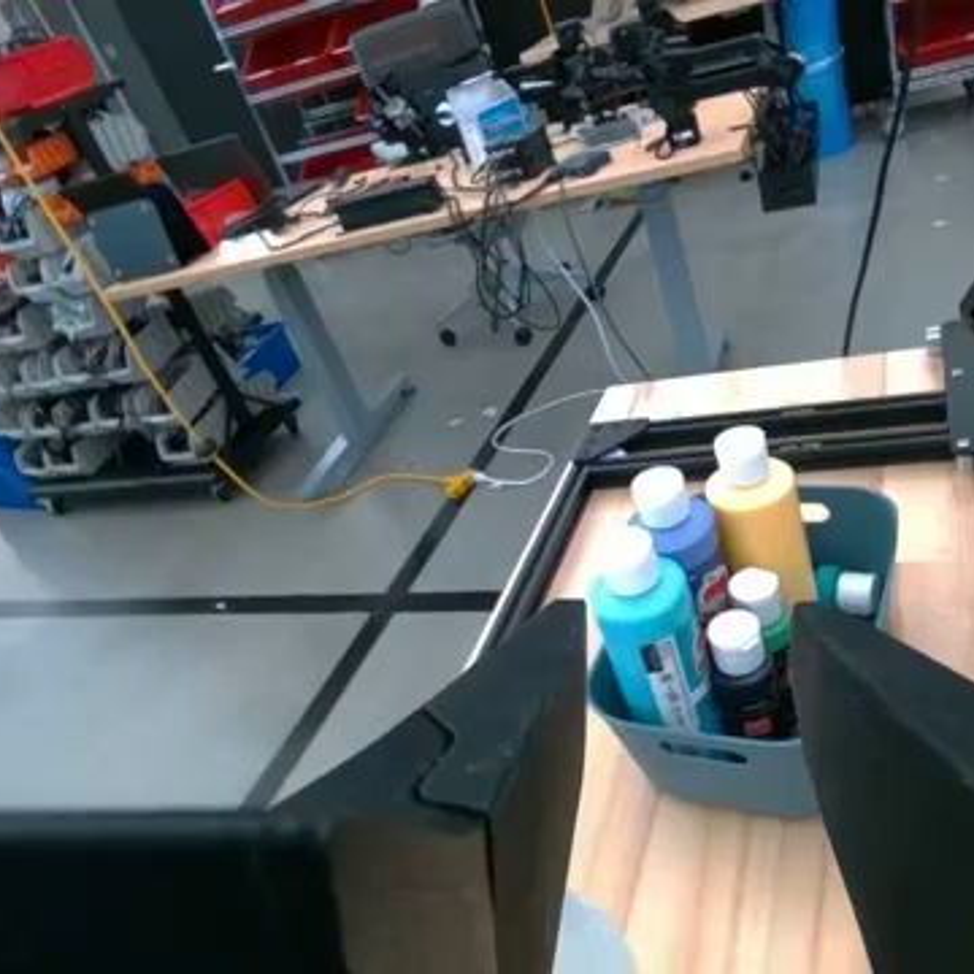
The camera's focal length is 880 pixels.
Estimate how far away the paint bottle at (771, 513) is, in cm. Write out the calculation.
Actual span ≈ 4.3 cm
Opposite edges: (721, 524), (800, 508)
Span in pixels = √((800 − 721)² + (524 − 508)²) = 81 px
Distance = focal length × actual span ÷ span in pixels = 880 × 4.3 ÷ 81 = 46.7 cm
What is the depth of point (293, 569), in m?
2.48
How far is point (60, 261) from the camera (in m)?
2.45
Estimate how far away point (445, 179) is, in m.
2.21
